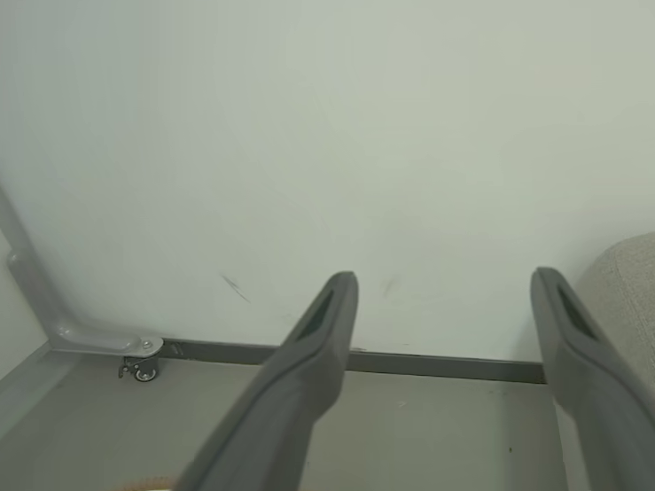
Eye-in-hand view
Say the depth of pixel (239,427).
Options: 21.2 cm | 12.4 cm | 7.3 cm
7.3 cm
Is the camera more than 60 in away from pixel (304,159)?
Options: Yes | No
No
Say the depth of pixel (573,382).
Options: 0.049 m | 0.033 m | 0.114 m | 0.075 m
0.075 m
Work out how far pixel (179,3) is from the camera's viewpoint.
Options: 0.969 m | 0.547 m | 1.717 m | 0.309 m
0.547 m
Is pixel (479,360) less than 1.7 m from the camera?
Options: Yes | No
Yes
